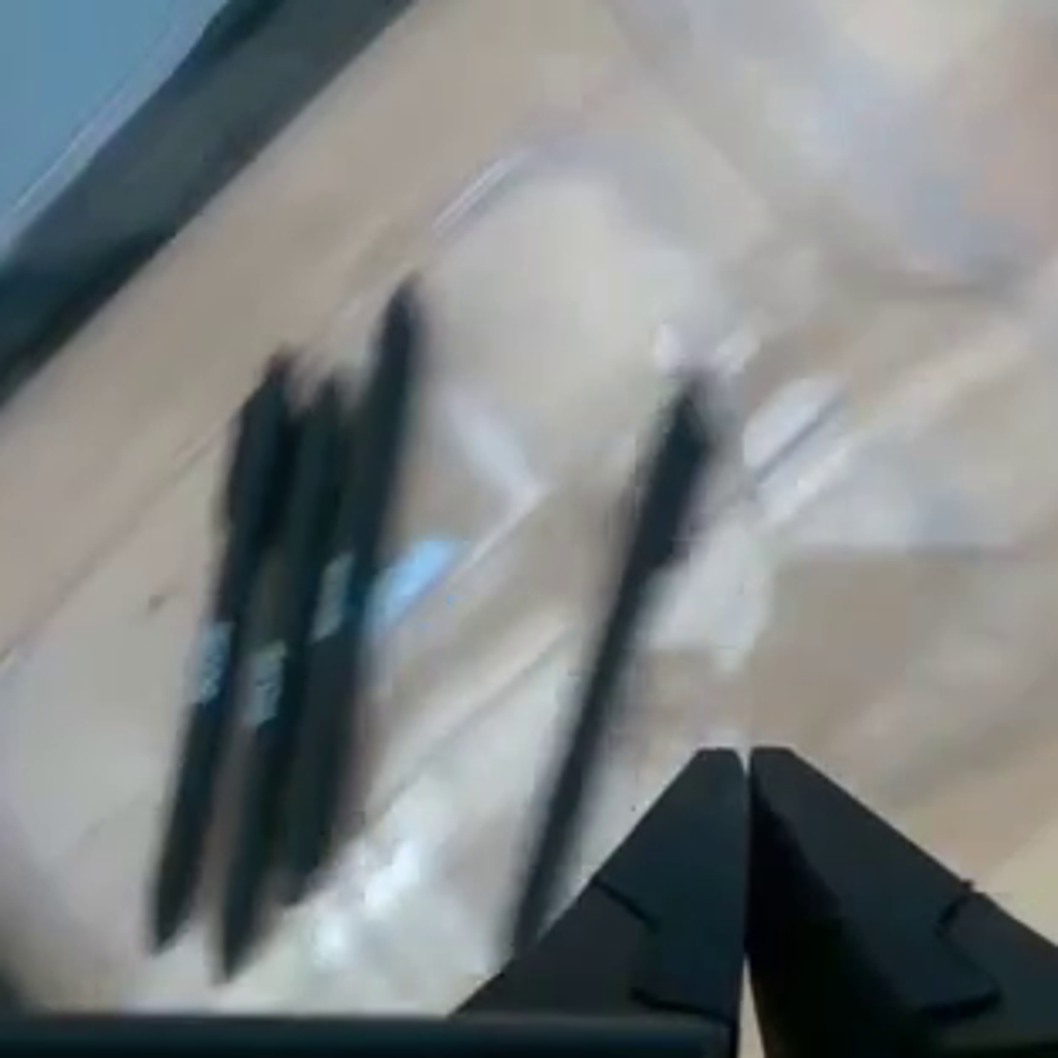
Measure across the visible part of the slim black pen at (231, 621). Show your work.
Physical span ≈ 14.1 cm
Opposite edges: (175, 934), (279, 362)
Apparent span = √((279 − 175)² + (934 − 362)²) = 581 px
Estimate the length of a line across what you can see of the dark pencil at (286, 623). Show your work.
Physical span ≈ 14.5 cm
Opposite edges: (227, 972), (327, 385)
Apparent span = √((327 − 227)² + (972 − 385)²) = 595 px
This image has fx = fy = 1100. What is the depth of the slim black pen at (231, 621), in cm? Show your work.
Distance from the camera = focal length × physical span / apparent span = 1100 × 14.1 / 581 = 26.7 cm
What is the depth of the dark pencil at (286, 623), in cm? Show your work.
Distance from the camera = focal length × physical span / apparent span = 1100 × 14.5 / 595 = 26.8 cm
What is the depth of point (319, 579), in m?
0.260
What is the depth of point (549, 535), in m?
0.252
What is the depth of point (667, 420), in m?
0.247
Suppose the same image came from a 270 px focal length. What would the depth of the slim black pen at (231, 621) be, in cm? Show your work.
Distance from the camera = focal length × physical span / apparent span = 270 × 14.1 / 581 = 6.6 cm
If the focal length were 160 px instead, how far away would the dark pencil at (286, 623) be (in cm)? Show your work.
Distance from the camera = focal length × physical span / apparent span = 160 × 14.5 / 595 = 3.9 cm
